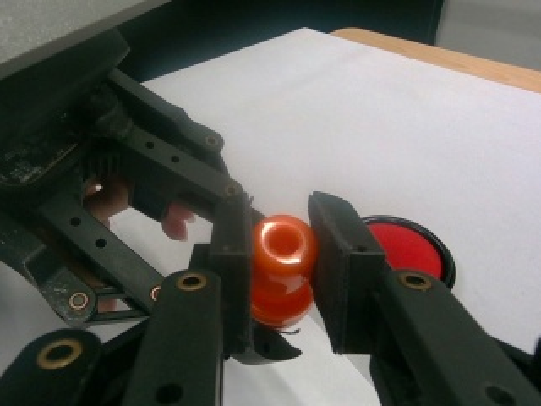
Q: which is deeper pixel (437, 161) or pixel (205, 215)
Reply in plain English.
A: Between pixel (437, 161) and pixel (205, 215), the one lying at greater depth is pixel (437, 161).
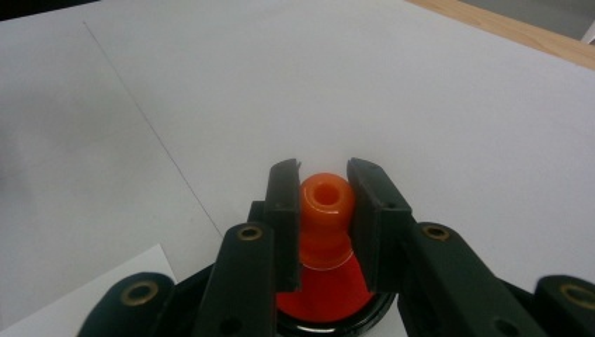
Q: which is deeper pixel (592, 207) or pixel (282, 207)
Reply in plain English.
A: Between pixel (592, 207) and pixel (282, 207), the one lying at greater depth is pixel (592, 207).
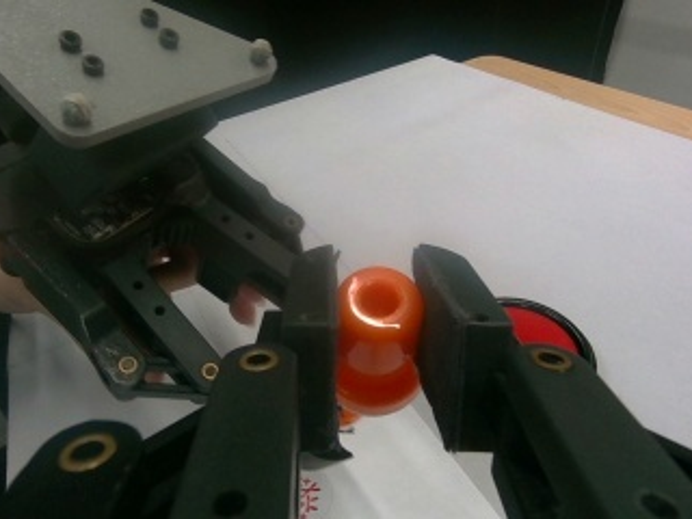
Q: which is deeper pixel (135, 318) or pixel (569, 213)
Reply in plain English.
A: Between pixel (135, 318) and pixel (569, 213), the one lying at greater depth is pixel (569, 213).
